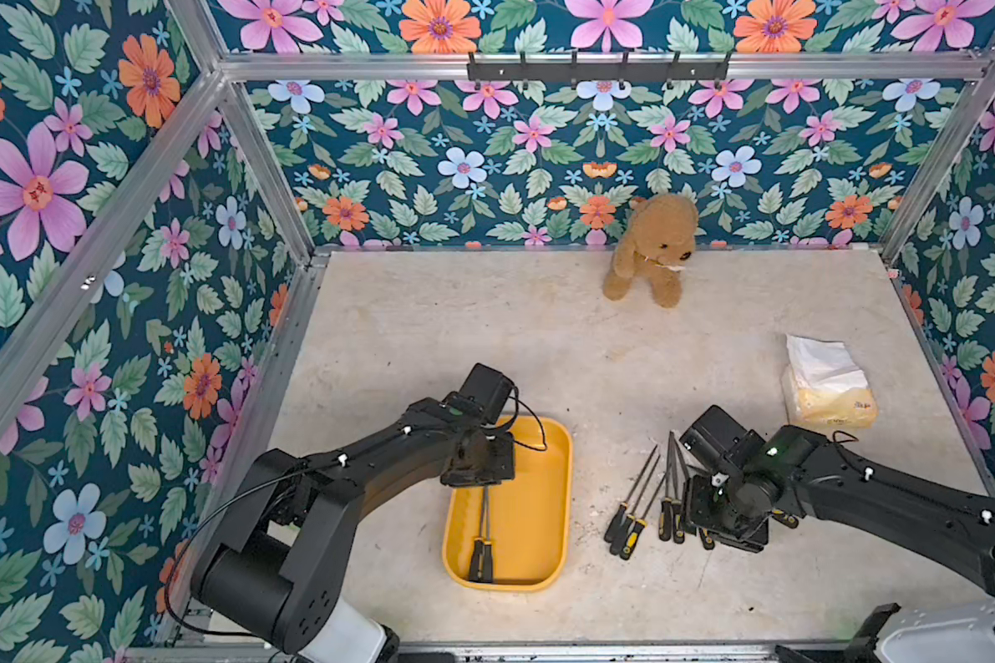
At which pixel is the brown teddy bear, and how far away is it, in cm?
(657, 245), 101.8 cm
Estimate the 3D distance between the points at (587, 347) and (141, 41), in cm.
78.8
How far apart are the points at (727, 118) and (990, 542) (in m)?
0.776
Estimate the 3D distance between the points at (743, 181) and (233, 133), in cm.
90.0
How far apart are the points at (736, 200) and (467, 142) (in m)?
0.523
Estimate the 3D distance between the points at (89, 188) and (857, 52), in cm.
107.8
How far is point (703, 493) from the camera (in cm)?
77.0
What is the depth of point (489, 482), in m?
0.823
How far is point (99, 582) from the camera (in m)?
0.745
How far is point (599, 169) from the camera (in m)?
1.132
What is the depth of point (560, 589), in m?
0.835
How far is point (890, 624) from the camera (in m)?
0.651
